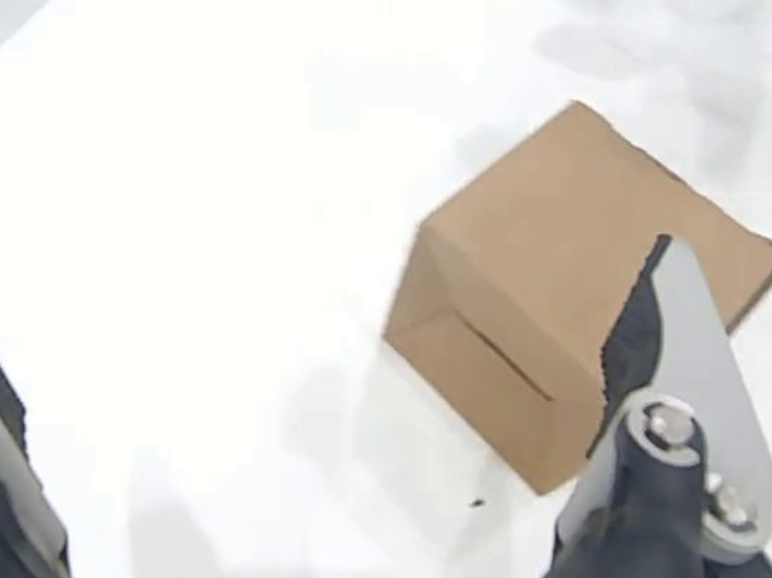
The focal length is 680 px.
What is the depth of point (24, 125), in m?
0.314
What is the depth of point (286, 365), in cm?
25.4
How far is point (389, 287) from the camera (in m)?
0.276
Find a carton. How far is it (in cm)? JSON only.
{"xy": [576, 313], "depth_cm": 18.9}
